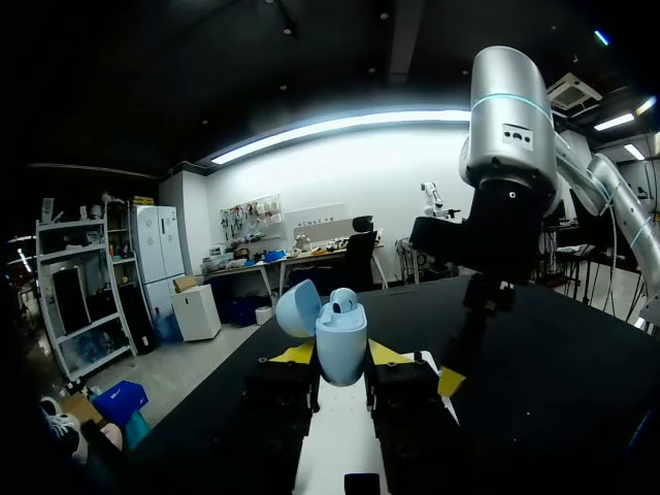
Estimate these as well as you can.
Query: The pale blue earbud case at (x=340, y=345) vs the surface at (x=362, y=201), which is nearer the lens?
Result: The pale blue earbud case at (x=340, y=345)
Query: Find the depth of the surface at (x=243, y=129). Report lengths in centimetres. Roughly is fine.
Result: 260cm
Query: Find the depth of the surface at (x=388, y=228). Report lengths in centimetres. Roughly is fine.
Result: 298cm
